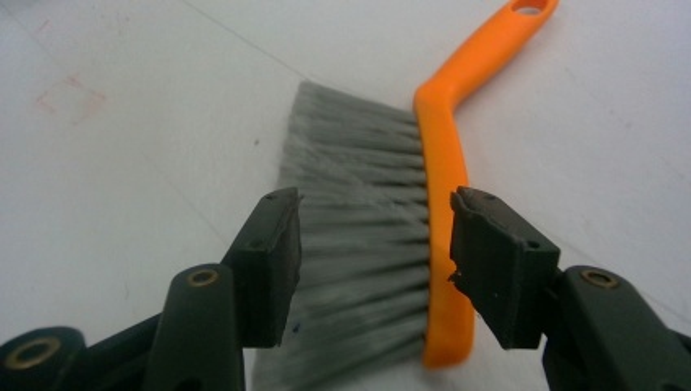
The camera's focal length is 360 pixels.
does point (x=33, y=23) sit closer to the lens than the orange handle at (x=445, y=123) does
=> No
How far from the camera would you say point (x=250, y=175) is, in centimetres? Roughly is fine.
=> 17 centimetres
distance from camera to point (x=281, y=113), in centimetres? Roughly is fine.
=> 19 centimetres
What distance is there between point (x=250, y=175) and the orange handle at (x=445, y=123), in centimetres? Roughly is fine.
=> 10 centimetres
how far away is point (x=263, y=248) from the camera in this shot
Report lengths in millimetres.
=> 70 millimetres
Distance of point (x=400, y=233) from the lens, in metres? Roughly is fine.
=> 0.14 metres
